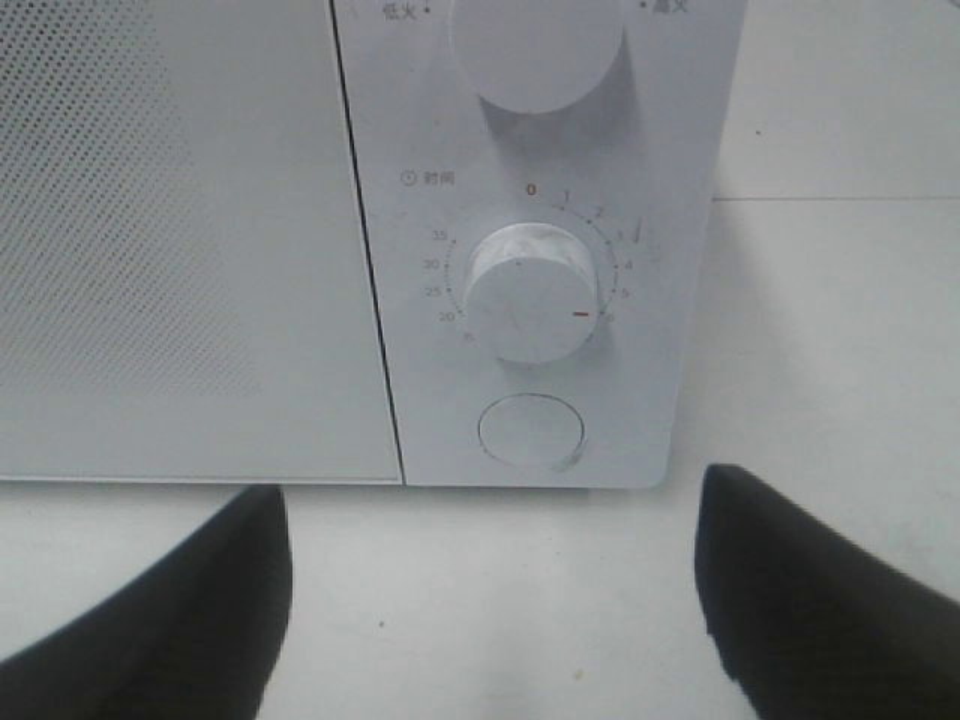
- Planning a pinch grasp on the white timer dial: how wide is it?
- around 3.5 cm
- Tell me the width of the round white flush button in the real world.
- around 3.5 cm
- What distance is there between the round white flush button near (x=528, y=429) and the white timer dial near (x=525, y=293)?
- around 6.8 cm
